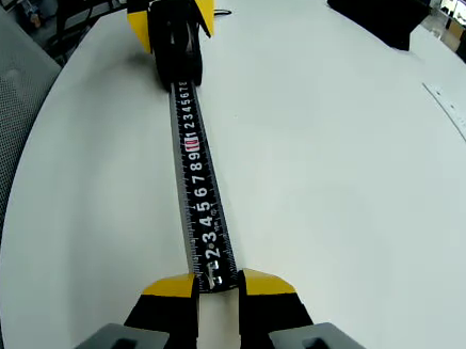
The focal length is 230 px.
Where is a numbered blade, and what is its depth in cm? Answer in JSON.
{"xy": [214, 267], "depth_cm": 11.9}
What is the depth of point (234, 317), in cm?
11.0
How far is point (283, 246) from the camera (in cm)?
13.2
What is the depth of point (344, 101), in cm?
20.0
